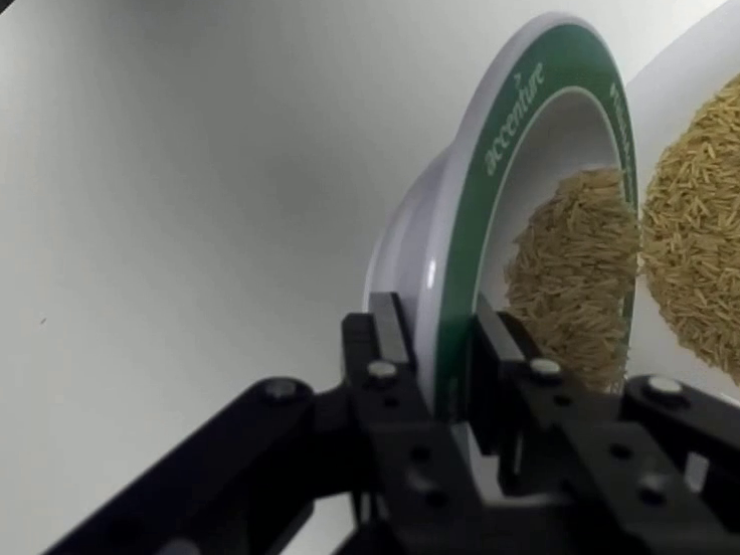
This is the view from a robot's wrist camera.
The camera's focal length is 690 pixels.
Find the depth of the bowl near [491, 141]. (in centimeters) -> approximately 15.6 centimeters
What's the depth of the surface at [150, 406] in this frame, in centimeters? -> approximately 48.5 centimeters
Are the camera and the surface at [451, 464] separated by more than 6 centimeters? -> yes
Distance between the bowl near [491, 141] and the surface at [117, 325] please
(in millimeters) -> approximately 403 millimeters
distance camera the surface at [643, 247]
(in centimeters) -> approximately 32.0 centimeters
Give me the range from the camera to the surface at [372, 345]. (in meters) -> approximately 0.143 meters
